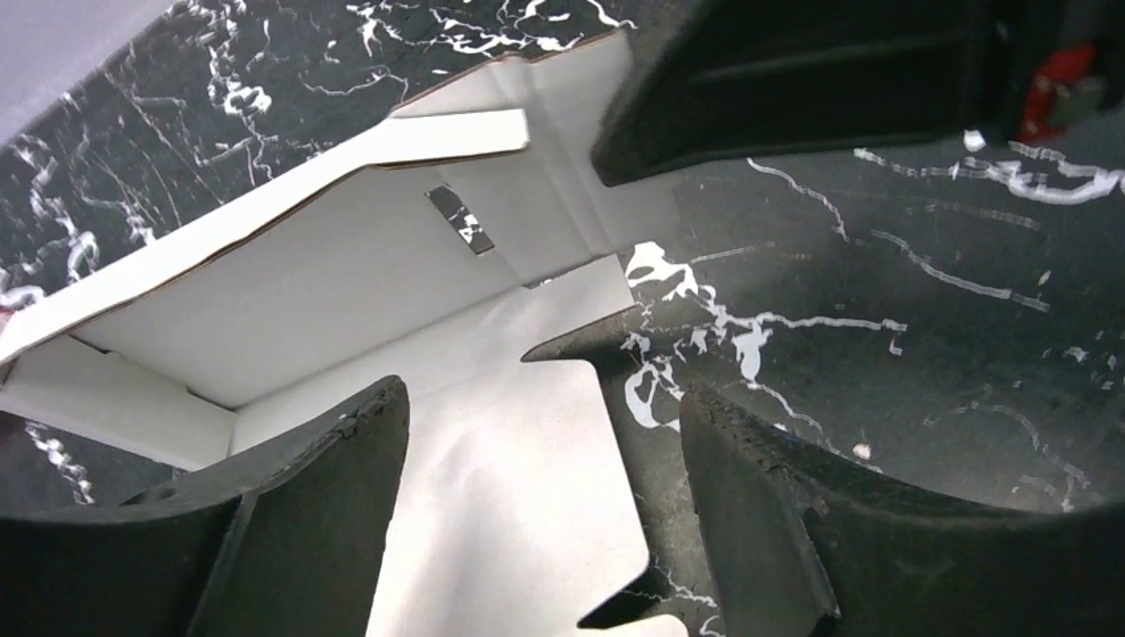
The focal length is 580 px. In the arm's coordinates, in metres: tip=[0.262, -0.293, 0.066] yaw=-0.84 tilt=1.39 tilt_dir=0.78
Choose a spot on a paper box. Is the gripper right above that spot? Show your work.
Paper box: at (317, 291)
Spot straight below the gripper: (563, 421)
Offset right in the image ~ -0.069 m
Offset up in the image ~ 0.036 m
Image right, in the arm's axes = (cos(yaw), sin(yaw)) = (cos(-0.84), sin(-0.84)) = (0.667, -0.745)
Image up, in the arm's axes = (-sin(yaw), cos(yaw)) = (0.745, 0.667)
Move = offset right * image right + offset up * image up = -0.069 * (0.667, -0.745) + 0.036 * (0.745, 0.667) = (-0.019, 0.075) m
New position = tip + move = (0.262, -0.293) + (-0.019, 0.075) = (0.243, -0.218) m
Length of the move = sqrt((-0.019)**2 + 0.075**2) = 0.077 m
Lined up (within 0.02 m)? 0.077 >= 0.02, so no
